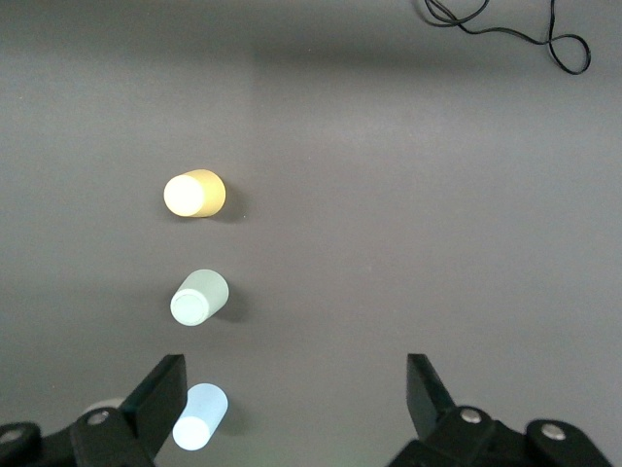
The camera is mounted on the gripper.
the surface at (334, 63) camera depth (cm) = 57.6
viewer distance to the surface at (231, 166) (cm) = 59.7
the surface at (220, 321) depth estimate (cm) = 63.6
estimated depth of the surface at (34, 163) (cm) = 59.2
